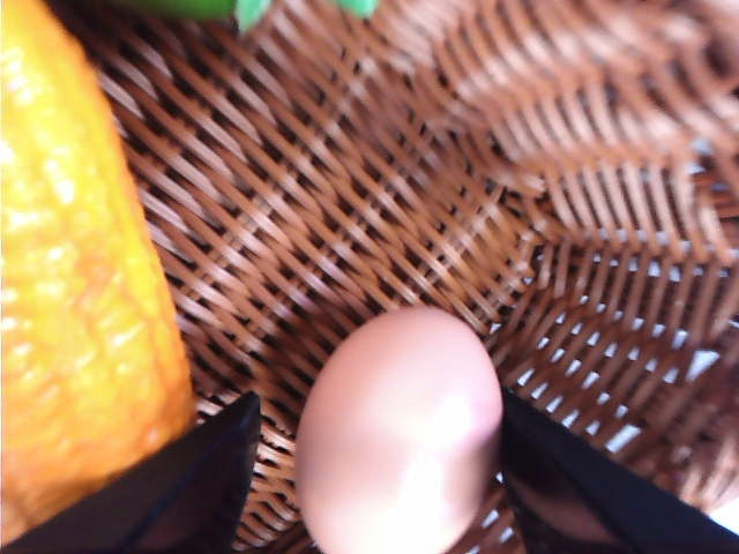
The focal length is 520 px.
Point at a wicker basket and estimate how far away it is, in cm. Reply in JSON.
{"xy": [512, 164], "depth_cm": 12.6}
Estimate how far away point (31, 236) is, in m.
0.080
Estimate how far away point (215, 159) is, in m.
0.118
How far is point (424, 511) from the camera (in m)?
0.097
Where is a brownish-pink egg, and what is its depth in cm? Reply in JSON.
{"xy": [396, 462], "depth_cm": 9.7}
